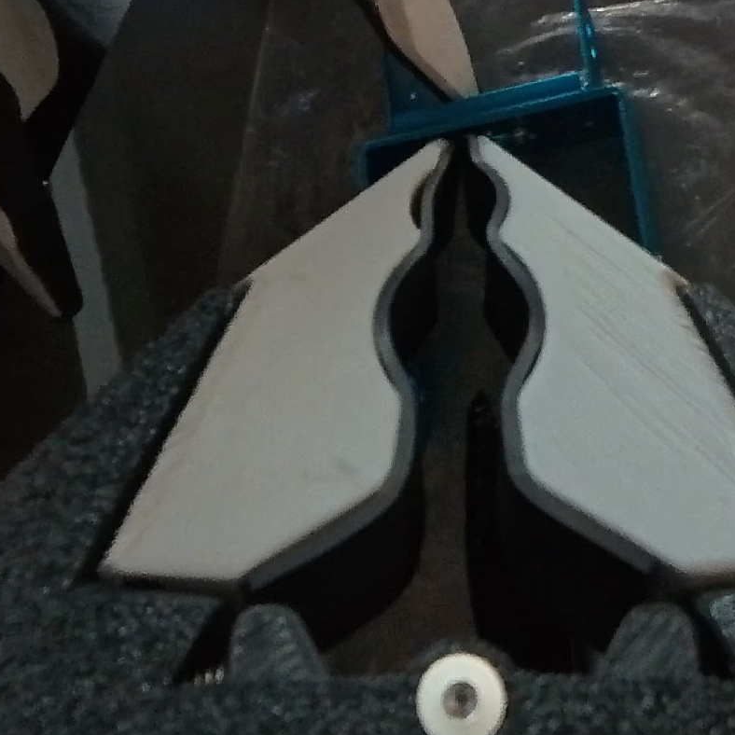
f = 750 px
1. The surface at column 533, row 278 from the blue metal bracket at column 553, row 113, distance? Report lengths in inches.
about 2.4 inches
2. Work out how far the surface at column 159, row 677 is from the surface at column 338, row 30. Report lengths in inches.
about 6.4 inches
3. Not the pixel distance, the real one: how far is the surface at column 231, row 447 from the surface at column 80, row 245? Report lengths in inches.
about 6.3 inches
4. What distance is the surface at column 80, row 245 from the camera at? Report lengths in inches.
about 8.6 inches
